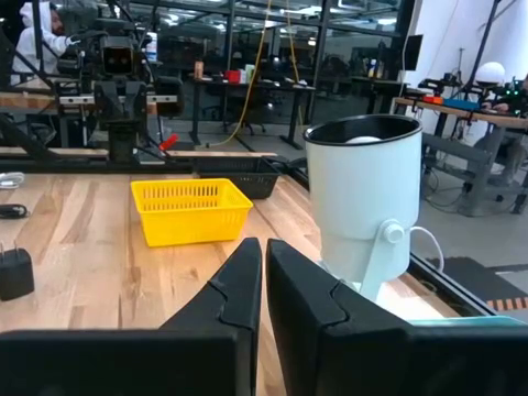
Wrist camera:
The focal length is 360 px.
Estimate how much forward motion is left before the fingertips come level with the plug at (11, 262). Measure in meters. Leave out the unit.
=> 0.204
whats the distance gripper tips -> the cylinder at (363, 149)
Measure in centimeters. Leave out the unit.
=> 22.1
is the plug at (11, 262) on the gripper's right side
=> No
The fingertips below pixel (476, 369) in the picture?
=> No
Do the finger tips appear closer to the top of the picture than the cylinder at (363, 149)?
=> No
